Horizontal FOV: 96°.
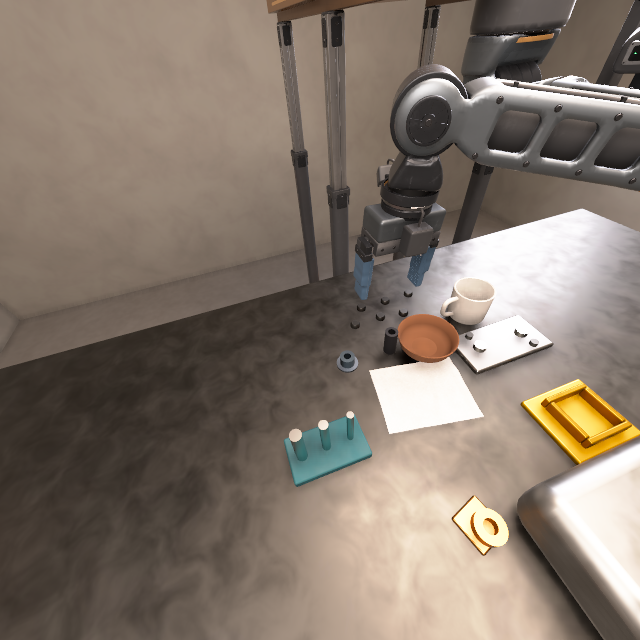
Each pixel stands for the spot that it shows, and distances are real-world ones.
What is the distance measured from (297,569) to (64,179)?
2221 millimetres

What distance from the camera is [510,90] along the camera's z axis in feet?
0.817

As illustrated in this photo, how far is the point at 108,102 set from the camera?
1.491 metres

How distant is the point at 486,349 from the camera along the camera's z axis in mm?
621

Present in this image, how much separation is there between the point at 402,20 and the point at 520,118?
2.111 metres

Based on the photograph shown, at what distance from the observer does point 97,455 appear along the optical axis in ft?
1.768

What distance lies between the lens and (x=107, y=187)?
1.728m

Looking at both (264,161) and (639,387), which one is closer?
(639,387)

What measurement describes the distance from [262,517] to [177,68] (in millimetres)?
2040

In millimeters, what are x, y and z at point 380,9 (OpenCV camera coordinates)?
(339, -1741, 1599)

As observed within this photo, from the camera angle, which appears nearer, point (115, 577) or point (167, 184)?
point (115, 577)

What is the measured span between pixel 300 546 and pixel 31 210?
7.590ft

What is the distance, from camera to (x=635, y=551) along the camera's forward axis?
315mm

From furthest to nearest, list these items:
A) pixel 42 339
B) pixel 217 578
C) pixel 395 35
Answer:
pixel 42 339, pixel 395 35, pixel 217 578

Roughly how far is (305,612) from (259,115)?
2154 mm

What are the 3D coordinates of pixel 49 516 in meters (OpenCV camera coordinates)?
(-0.449, 0.326, 0.473)

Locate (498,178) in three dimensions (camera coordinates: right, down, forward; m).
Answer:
(1.523, -1.208, 2.434)

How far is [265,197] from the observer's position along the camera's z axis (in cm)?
207.1

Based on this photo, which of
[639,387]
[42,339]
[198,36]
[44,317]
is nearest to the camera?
[639,387]

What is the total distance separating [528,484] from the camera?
1.483 feet

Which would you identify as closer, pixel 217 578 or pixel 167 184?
pixel 217 578

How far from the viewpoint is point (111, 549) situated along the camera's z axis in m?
0.435

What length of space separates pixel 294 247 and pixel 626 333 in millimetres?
2100
